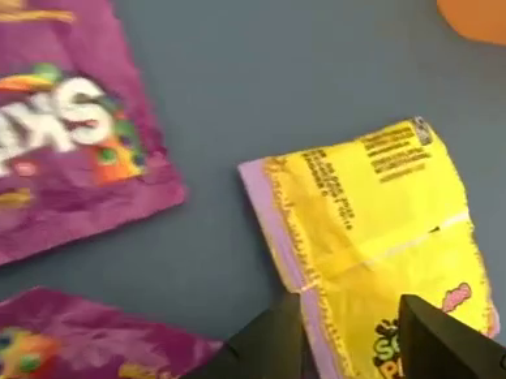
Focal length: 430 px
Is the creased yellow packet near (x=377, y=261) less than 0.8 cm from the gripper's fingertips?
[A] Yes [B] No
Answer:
[B] No
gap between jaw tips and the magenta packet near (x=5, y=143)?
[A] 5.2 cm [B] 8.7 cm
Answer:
[B] 8.7 cm
